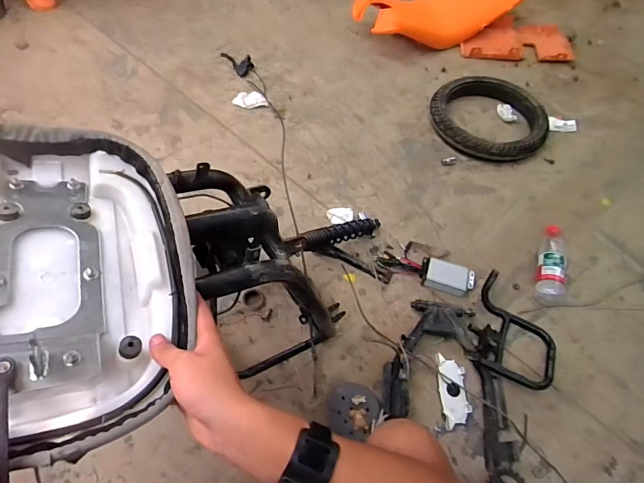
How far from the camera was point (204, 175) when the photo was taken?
24.40 inches

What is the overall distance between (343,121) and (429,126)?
265 millimetres

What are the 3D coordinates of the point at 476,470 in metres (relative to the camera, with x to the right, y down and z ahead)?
(0.299, 0.443, 0.805)

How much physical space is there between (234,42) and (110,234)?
1243mm

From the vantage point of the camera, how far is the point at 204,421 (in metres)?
0.35

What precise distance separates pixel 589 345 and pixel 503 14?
42.56 inches

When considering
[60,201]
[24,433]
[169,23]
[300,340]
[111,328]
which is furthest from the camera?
[169,23]

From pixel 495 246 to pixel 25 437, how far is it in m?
1.01

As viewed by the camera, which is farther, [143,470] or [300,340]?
[300,340]

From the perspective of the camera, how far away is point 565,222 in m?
1.11

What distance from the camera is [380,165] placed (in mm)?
1213

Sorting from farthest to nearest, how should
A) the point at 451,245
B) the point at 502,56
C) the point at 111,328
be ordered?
1. the point at 502,56
2. the point at 451,245
3. the point at 111,328

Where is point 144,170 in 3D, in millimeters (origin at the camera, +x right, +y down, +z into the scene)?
(-219, -87, 515)

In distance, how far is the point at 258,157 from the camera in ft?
4.07

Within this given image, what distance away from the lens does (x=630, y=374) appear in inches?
36.10

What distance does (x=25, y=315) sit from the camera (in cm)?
39.8

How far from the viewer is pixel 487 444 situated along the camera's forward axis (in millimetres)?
805

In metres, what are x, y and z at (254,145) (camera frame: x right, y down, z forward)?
(-0.206, -0.293, 1.268)

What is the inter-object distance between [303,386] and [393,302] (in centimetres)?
28.9

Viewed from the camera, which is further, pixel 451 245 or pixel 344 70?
pixel 344 70

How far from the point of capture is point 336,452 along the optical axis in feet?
1.16

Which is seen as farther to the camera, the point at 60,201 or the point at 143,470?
the point at 143,470

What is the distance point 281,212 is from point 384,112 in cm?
48.8
